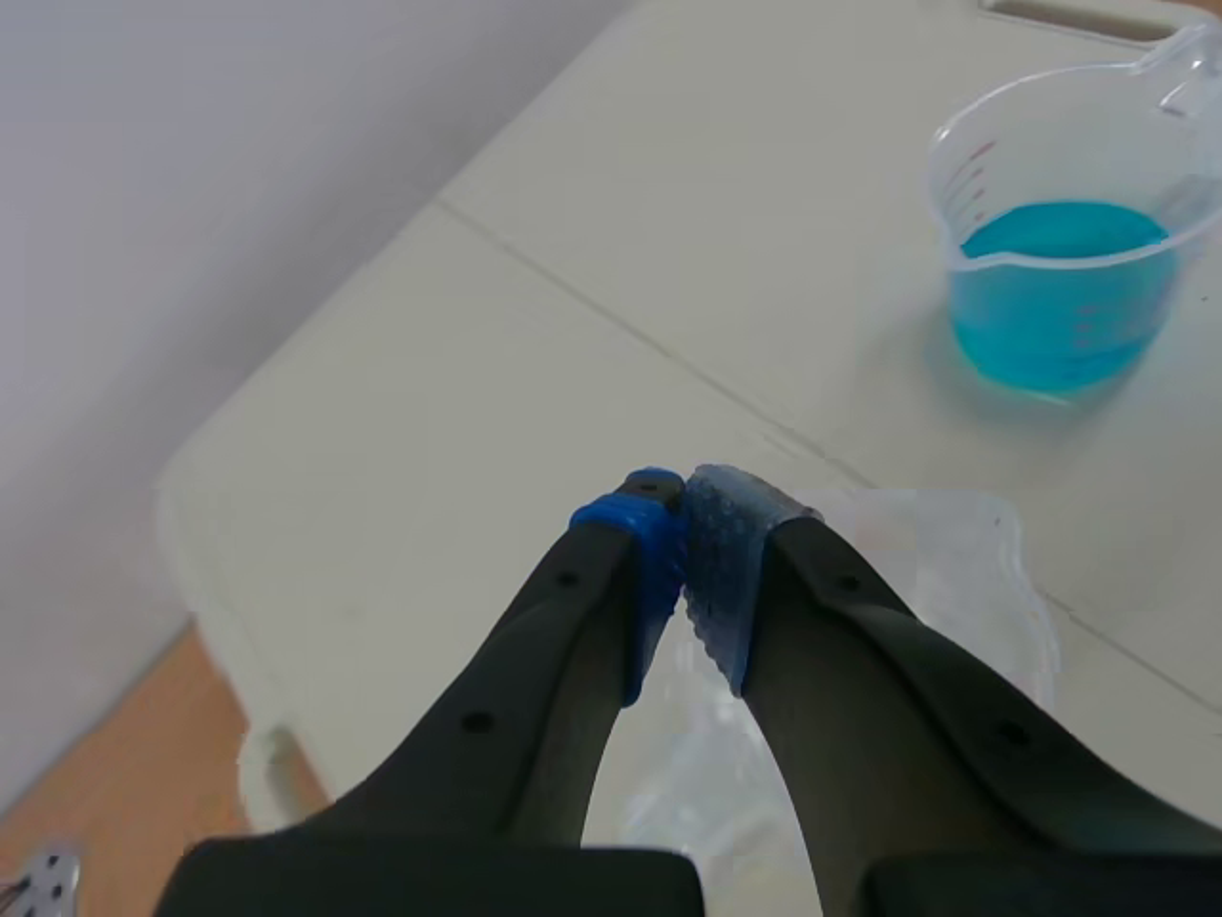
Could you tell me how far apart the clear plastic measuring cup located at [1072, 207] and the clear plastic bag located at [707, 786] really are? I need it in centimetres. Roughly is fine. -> 27 centimetres
